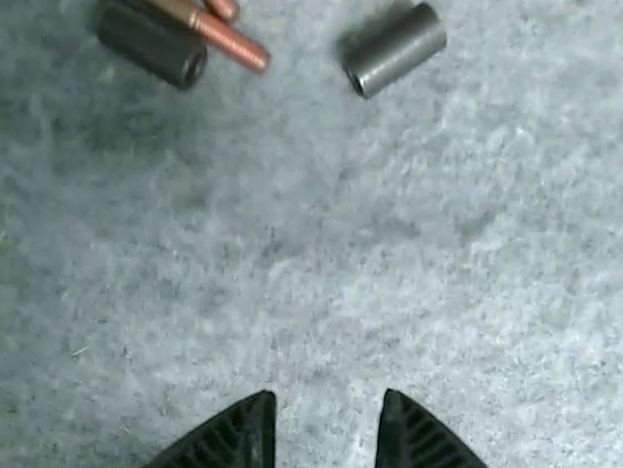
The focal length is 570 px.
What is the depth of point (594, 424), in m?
0.225
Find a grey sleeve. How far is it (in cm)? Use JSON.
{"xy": [394, 49], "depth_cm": 19.7}
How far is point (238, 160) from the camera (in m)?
0.216
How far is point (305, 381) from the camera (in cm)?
22.6
